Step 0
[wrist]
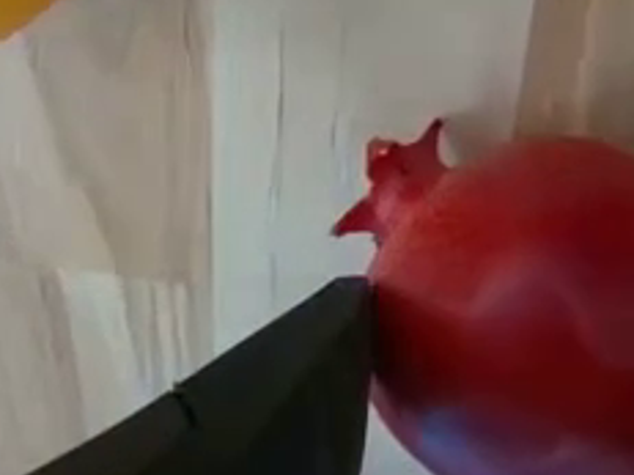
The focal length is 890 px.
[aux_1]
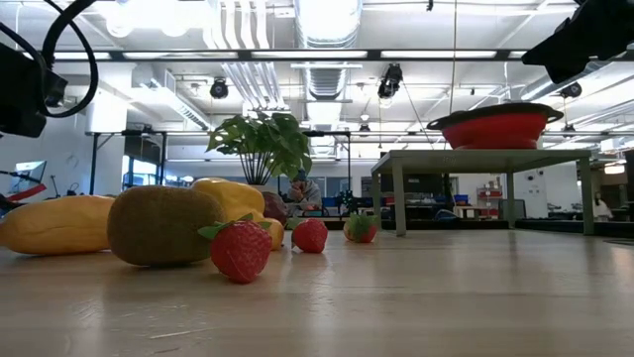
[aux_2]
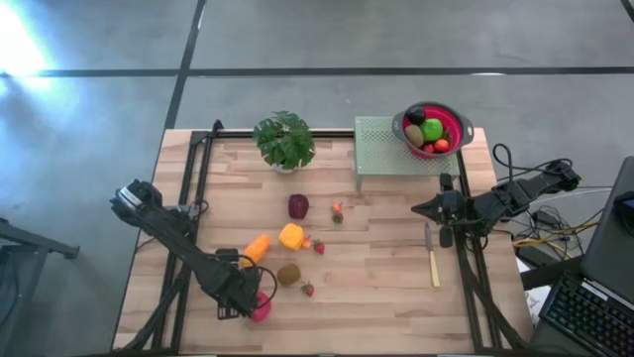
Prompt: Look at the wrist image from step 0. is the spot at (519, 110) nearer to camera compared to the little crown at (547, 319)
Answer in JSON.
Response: {"answer": false}

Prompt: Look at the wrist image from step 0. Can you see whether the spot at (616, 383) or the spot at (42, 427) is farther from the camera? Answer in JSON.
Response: {"answer": "spot at (42, 427)"}

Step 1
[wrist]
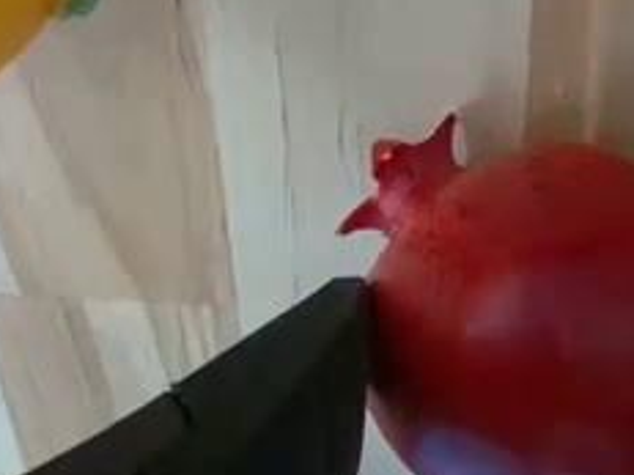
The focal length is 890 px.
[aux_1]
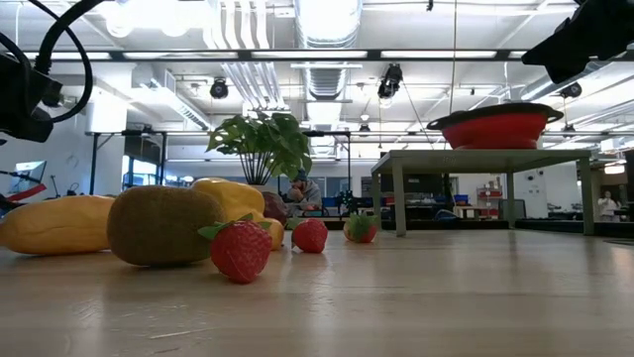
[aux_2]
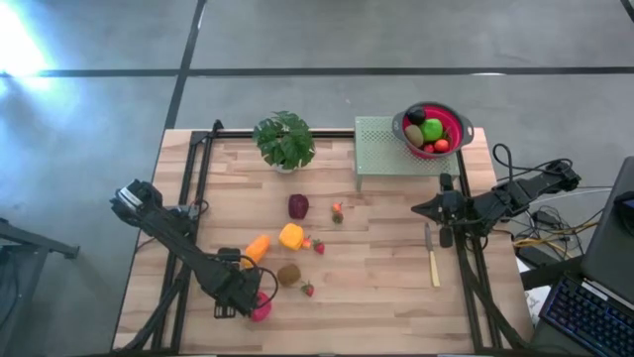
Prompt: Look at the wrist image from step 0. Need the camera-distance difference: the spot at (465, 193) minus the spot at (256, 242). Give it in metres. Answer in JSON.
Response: {"answer_m": -0.038}

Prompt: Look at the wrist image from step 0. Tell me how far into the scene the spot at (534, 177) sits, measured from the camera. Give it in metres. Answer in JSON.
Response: {"answer_m": 0.100}

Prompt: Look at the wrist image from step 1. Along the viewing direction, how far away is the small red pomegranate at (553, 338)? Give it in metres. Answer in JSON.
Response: {"answer_m": 0.092}

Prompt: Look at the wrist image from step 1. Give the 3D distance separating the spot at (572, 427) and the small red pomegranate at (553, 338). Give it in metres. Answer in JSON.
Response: {"answer_m": 0.010}

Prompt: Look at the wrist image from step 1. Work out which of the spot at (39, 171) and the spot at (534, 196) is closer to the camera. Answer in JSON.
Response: {"answer": "spot at (534, 196)"}

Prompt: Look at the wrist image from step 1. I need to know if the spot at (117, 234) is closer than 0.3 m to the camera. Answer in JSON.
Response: {"answer": true}

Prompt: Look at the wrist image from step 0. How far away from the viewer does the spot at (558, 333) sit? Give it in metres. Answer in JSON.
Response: {"answer_m": 0.092}

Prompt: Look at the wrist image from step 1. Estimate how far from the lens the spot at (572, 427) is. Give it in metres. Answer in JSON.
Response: {"answer_m": 0.092}

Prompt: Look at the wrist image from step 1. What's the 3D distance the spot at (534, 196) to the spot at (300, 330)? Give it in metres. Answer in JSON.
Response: {"answer_m": 0.030}

